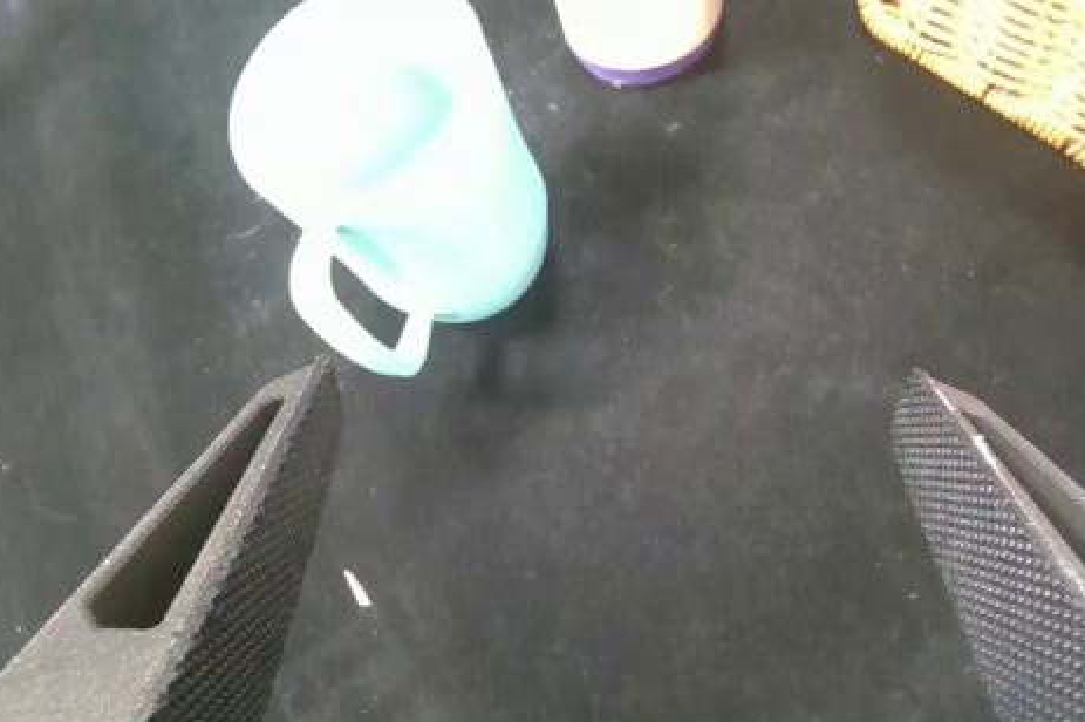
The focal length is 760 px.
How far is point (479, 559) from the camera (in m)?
0.260
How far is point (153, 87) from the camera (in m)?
0.373
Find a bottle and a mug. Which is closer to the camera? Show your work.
Bottle: pixel (640, 38), depth ≈ 28.2 cm
Mug: pixel (432, 209), depth ≈ 21.6 cm
Comparison: 21.6 < 28.2
Answer: mug
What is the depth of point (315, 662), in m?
0.266
